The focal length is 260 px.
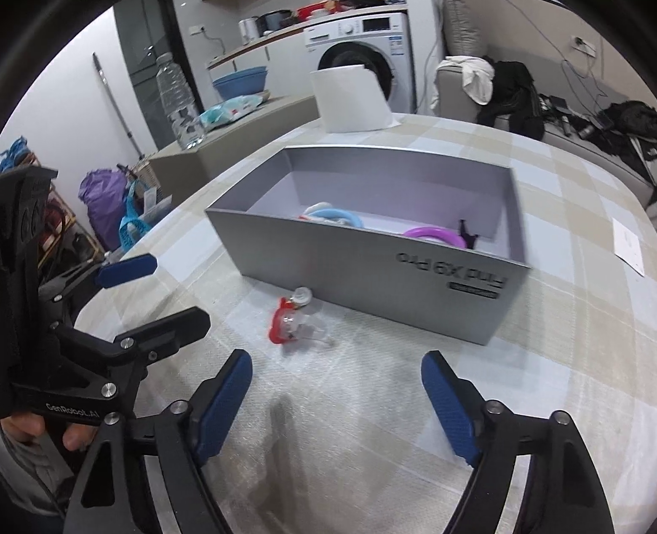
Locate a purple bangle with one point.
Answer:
(435,233)

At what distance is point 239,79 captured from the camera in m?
0.539

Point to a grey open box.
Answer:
[372, 270]

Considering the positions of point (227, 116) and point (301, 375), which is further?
point (227, 116)

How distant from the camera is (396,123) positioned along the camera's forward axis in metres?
0.405

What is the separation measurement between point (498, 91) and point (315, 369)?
1.220m

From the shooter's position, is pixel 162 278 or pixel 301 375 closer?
pixel 301 375

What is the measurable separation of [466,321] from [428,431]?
57mm

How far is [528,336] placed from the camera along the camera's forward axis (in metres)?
0.117

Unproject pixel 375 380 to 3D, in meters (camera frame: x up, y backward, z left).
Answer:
(-0.058, -0.123, -0.024)

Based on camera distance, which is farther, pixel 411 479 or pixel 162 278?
pixel 162 278

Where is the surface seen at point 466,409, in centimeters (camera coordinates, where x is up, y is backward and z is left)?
(-4.4, -6.4, -4.3)

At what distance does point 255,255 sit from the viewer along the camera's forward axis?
0.537 ft

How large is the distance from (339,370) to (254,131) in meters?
0.487

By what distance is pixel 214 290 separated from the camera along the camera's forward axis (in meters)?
0.191

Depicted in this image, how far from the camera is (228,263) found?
0.211 meters

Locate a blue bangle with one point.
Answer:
(337,215)

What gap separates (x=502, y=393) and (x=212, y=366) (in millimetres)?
170

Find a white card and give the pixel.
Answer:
(629, 244)

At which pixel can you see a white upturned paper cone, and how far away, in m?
[351, 99], 0.363 m

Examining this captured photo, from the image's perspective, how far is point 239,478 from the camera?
0.094 m

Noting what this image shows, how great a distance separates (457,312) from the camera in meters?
0.113
